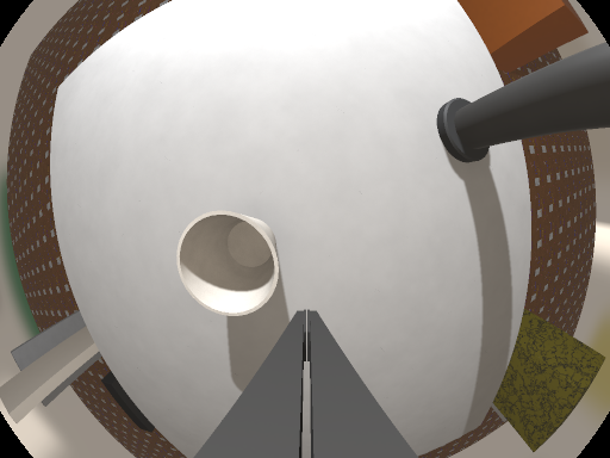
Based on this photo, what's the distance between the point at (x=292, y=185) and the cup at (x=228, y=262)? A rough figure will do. 11 centimeters
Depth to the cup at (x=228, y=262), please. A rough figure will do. 23 centimeters
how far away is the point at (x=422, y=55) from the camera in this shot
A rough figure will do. 22 centimeters
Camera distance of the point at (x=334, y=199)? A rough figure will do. 24 centimeters
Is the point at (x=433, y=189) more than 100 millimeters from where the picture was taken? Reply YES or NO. YES
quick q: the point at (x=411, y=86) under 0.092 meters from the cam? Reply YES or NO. NO
